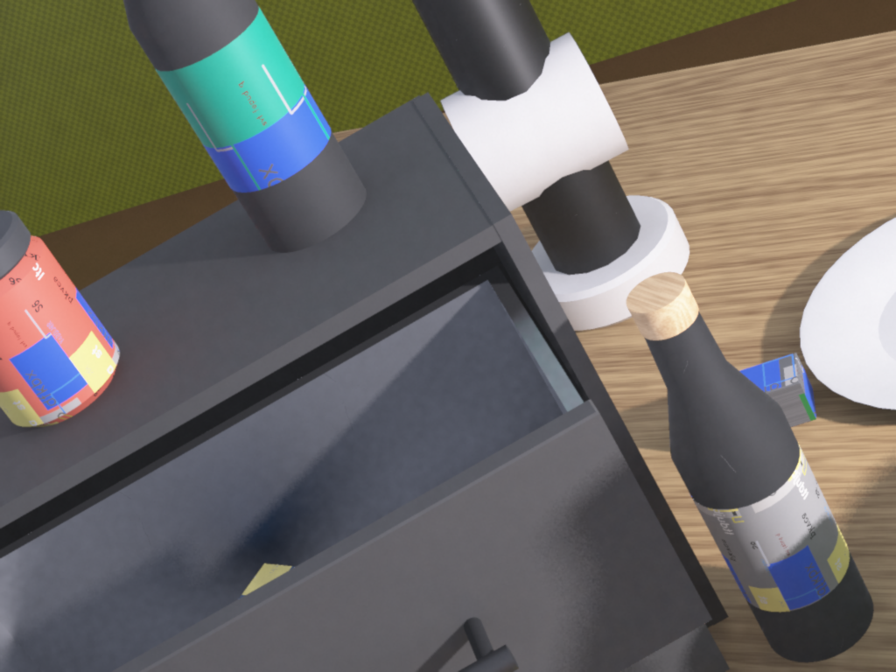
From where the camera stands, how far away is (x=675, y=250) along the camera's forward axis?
4.125 feet

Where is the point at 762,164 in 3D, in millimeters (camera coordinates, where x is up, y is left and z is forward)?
(130, -238, 1336)

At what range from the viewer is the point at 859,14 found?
334.9 centimetres

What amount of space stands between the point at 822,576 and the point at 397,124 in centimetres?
33.4

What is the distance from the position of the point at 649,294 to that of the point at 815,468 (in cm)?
26.1

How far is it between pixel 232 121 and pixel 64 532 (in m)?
0.22

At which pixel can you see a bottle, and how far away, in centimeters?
(752, 484), 85.8 centimeters

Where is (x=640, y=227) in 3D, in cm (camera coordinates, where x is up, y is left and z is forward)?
(7.8, -13.9, 127.4)

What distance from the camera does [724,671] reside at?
3.054ft

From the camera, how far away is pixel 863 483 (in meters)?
1.01

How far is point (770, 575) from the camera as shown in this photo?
891mm

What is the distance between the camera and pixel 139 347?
0.91 m

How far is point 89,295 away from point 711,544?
38.6 cm

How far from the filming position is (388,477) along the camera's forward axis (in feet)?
2.99

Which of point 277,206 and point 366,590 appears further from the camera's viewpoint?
point 277,206

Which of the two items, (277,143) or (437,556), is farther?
(277,143)

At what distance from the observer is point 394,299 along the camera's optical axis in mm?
843

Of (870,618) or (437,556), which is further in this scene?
(870,618)
